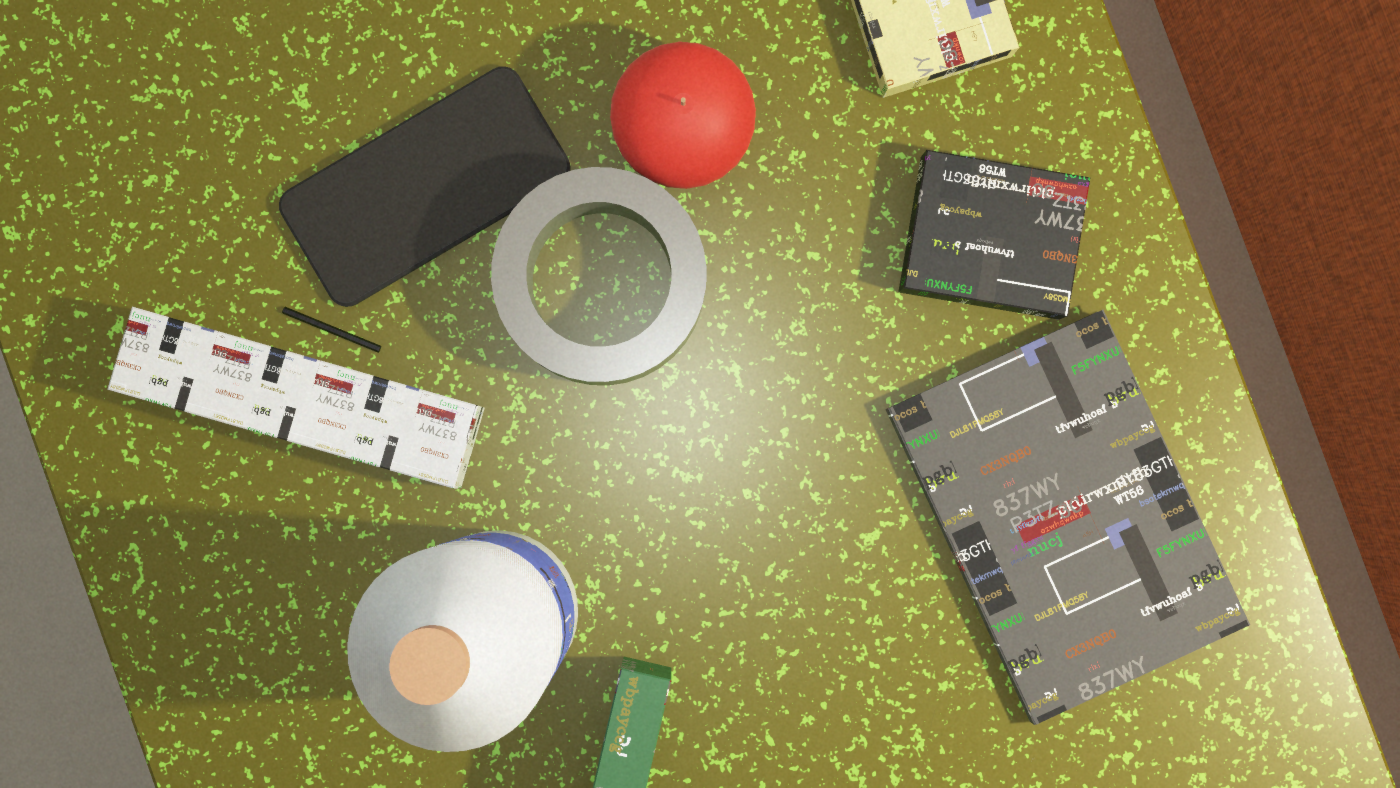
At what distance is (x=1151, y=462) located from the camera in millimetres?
1106

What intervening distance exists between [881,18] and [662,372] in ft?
0.735

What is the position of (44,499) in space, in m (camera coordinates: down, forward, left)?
(0.092, 1.789, 0.571)

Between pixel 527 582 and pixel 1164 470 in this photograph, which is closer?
pixel 527 582

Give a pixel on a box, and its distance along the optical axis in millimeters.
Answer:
(994, 234), 1097 millimeters

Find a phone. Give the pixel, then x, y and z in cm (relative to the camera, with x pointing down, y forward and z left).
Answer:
[422,186], at (-11.3, 111.4, 15.0)

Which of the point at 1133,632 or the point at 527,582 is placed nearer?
the point at 527,582

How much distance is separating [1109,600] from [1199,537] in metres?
0.059

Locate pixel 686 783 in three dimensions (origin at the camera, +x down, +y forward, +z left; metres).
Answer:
(0.211, 1.112, 0.007)

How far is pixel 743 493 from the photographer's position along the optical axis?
3.670 feet

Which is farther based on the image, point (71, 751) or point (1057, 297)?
point (71, 751)

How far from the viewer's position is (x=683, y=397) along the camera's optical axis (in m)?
1.120

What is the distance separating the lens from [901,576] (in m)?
1.118

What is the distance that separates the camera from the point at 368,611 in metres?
0.870

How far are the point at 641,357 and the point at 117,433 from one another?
0.292m

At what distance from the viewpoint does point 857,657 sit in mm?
1116

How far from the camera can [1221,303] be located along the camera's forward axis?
180.7 cm

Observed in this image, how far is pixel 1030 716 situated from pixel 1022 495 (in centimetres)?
11.8

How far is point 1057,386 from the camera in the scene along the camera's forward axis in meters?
1.107
